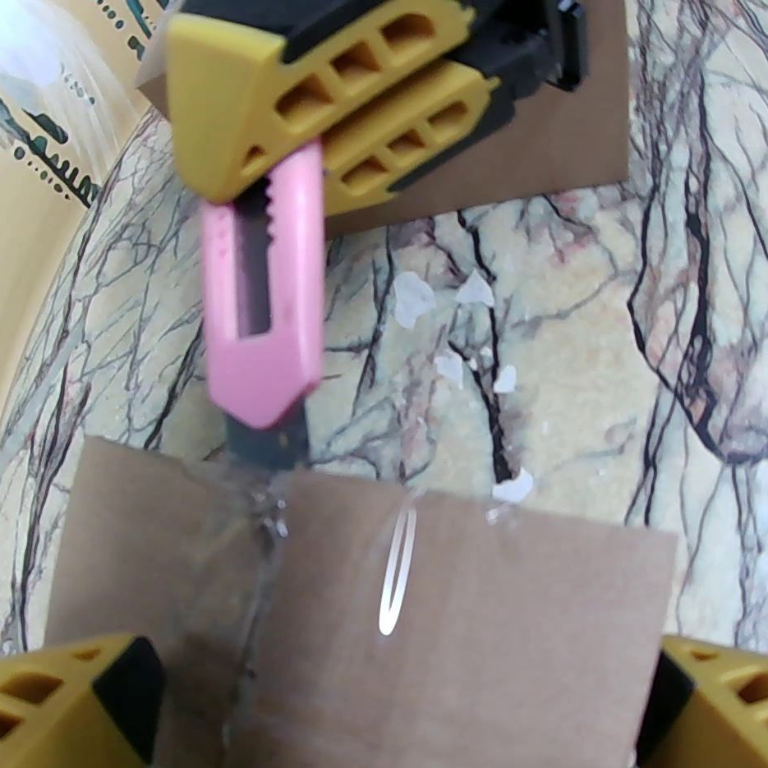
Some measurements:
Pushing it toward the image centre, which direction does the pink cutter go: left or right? right
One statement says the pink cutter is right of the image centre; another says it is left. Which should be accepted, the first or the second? the second
